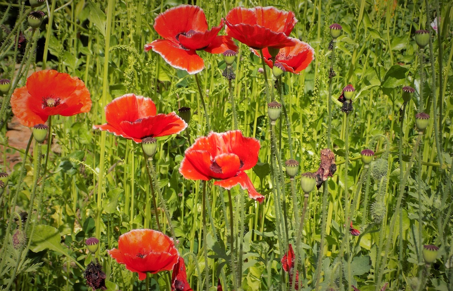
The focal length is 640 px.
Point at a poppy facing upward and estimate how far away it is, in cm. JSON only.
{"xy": [139, 119], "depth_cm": 57.5}
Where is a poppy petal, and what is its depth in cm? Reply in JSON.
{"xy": [177, 56], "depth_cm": 60.0}
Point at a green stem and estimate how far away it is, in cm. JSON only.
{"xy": [203, 103], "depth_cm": 59.7}
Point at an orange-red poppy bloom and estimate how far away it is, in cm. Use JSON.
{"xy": [187, 38], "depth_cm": 59.3}
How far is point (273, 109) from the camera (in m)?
0.543
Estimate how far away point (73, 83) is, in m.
0.653
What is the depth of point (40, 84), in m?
0.636
